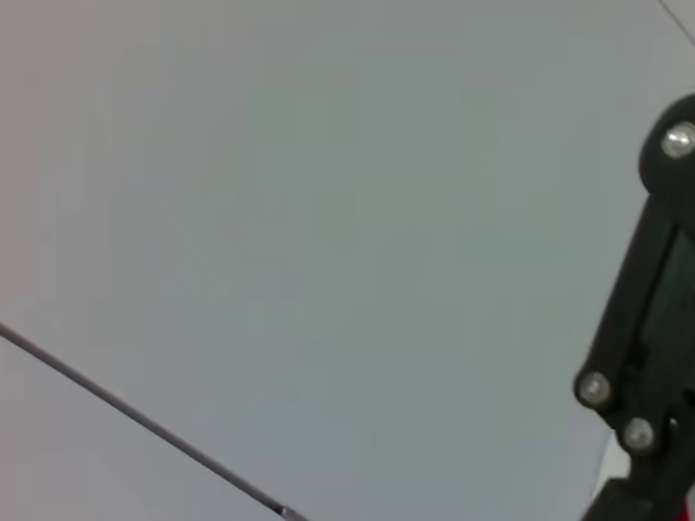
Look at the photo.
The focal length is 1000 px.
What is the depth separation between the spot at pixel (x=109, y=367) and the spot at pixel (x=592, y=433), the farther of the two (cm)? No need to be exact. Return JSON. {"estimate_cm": 15}
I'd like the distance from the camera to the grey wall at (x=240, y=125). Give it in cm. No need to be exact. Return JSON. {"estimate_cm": 39}
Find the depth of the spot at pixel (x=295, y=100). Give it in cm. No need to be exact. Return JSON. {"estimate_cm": 40}
